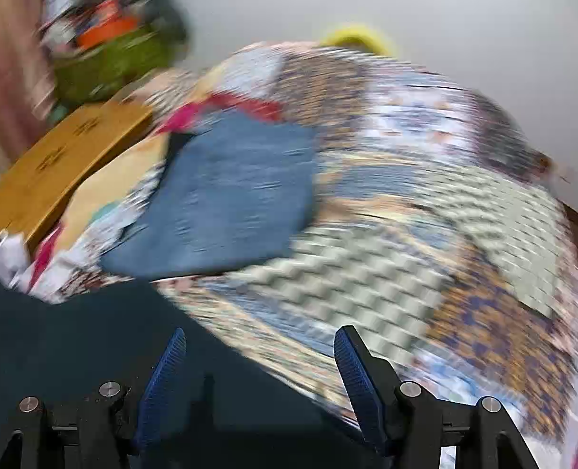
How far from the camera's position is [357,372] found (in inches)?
3.38

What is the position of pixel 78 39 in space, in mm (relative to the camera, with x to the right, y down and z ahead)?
(-943, -970, 882)

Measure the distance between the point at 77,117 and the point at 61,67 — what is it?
3.049 ft

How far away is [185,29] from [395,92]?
4.154ft

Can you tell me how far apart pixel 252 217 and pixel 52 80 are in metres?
1.72

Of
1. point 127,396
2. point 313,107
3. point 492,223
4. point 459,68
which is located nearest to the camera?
point 127,396

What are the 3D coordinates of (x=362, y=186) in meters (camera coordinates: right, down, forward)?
(0.087, -0.057, 0.336)

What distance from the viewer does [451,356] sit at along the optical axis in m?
0.22

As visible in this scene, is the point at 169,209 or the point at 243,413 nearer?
the point at 243,413

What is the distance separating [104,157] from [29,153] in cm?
29.8

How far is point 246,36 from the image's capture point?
1200 millimetres

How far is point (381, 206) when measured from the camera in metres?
0.28

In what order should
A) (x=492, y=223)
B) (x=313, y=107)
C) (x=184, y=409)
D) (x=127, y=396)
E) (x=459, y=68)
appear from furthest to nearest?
(x=459, y=68) > (x=313, y=107) > (x=492, y=223) > (x=184, y=409) > (x=127, y=396)

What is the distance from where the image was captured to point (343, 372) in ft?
0.32

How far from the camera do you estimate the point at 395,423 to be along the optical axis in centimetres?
6.2

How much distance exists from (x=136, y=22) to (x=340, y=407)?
162.9cm

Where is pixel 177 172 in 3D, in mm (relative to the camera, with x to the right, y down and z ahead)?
(-144, -83, 359)

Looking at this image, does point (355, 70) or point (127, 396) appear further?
point (355, 70)

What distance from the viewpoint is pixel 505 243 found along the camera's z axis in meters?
0.31

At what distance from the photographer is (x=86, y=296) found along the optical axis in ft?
0.67

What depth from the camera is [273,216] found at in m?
0.29

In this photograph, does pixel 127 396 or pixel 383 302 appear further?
pixel 383 302

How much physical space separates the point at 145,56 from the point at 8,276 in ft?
4.28
